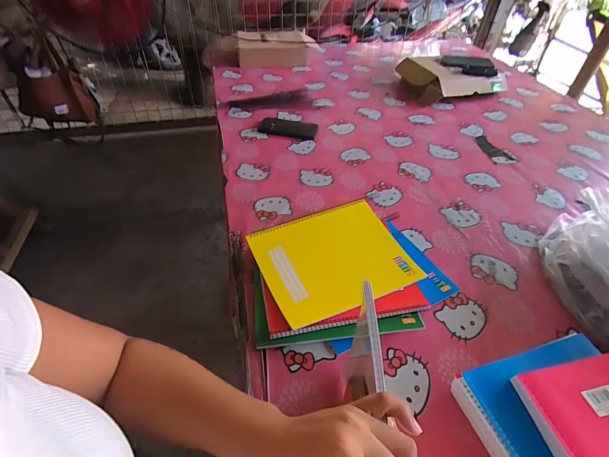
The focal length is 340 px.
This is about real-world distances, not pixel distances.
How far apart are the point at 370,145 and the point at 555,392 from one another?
686 mm

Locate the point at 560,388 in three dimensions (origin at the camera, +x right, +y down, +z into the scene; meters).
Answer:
(0.297, 0.185, 0.392)

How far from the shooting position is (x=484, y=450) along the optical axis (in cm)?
41.4

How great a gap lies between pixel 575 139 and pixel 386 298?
892mm

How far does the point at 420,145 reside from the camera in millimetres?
941

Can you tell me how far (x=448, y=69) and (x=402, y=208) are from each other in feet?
2.34

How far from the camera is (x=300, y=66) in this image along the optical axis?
1.32 meters

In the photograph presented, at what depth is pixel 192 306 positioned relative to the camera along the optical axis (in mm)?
1650

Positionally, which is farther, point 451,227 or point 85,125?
point 85,125

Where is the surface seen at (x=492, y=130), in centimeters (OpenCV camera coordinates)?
(56.6, -29.6, 101.8)

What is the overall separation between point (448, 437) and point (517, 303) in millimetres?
271

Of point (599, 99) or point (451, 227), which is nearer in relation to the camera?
point (451, 227)

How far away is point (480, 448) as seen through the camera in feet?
1.36

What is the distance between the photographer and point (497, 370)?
423 millimetres

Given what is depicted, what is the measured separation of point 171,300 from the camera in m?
1.72

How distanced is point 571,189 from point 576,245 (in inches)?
13.12

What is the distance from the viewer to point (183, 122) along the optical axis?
5.454 feet

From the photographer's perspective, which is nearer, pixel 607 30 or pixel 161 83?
pixel 607 30

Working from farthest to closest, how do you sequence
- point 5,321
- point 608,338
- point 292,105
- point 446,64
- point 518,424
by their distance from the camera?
point 446,64 > point 292,105 > point 608,338 > point 518,424 > point 5,321

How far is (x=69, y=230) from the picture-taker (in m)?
1.77

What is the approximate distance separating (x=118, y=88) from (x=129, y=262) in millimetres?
1060

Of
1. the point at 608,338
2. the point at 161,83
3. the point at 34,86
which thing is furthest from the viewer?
the point at 161,83

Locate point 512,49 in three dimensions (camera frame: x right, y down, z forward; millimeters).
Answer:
(1156, -994, 1876)
